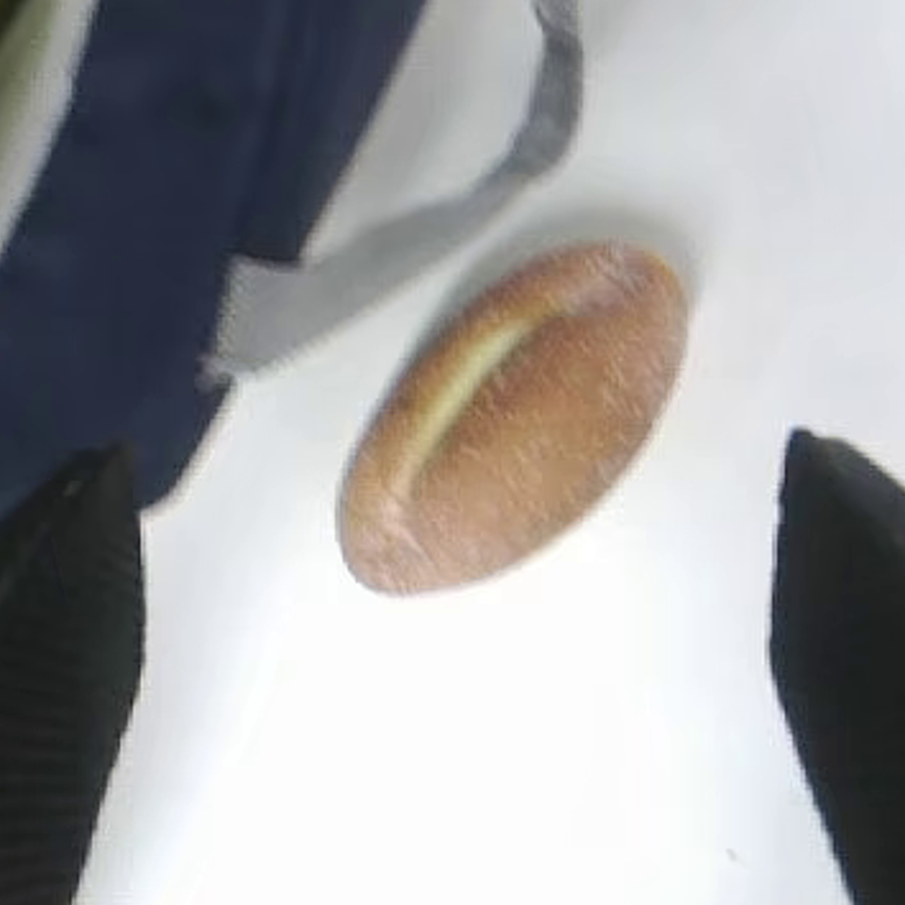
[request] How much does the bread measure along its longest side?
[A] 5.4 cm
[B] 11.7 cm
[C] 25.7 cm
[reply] B
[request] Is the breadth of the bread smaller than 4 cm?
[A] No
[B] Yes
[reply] A
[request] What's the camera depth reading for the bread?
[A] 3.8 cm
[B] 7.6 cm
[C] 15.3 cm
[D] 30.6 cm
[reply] D
